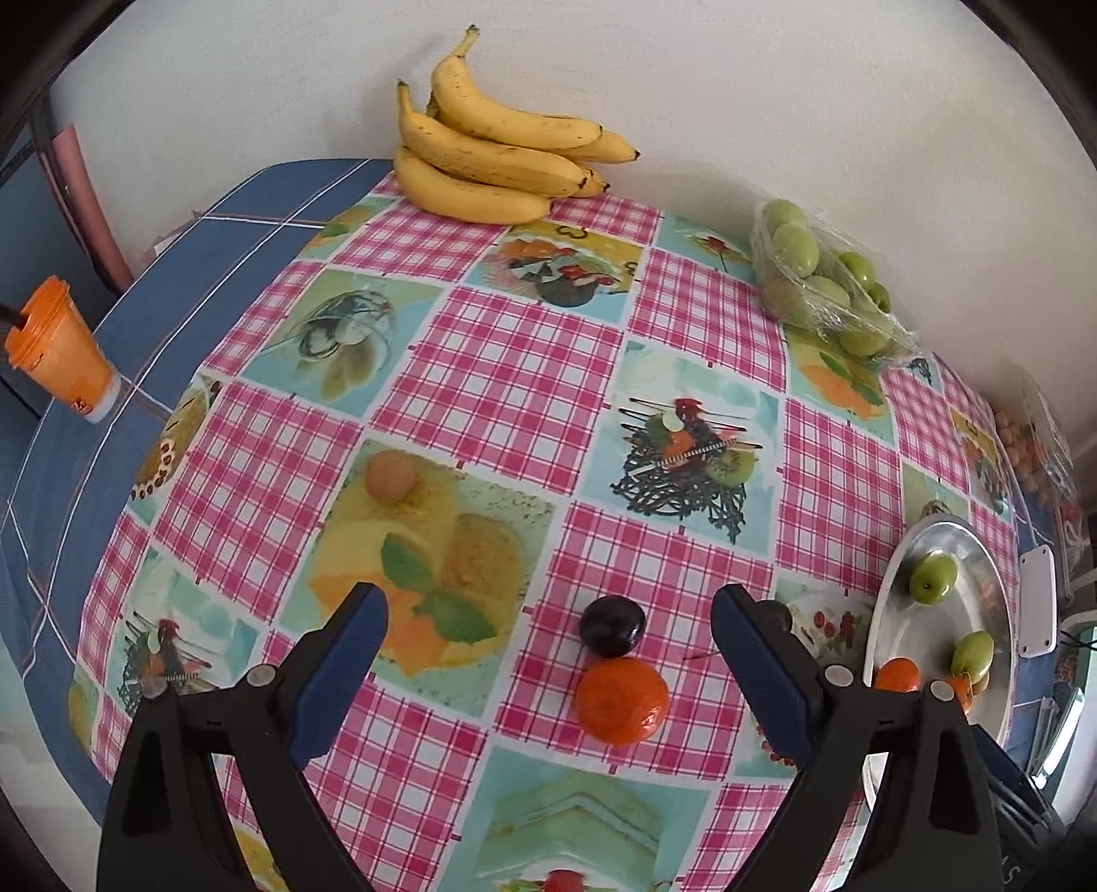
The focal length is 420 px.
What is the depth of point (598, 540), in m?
0.213
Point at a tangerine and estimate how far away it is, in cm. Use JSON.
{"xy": [621, 700], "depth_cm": 15.0}
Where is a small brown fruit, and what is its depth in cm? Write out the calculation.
Location: (389, 479)
Edge pixels: (390, 449), (390, 504)
Apparent size = 504 - 449 = 55 px
Actual size ≈ 2.8 cm
Depth = focal length × actual size / apparent size = 420 × 2.8 / 55 = 21.4 cm
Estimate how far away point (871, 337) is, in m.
0.261
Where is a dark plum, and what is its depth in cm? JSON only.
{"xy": [612, 625], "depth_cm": 17.3}
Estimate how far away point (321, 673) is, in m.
0.071
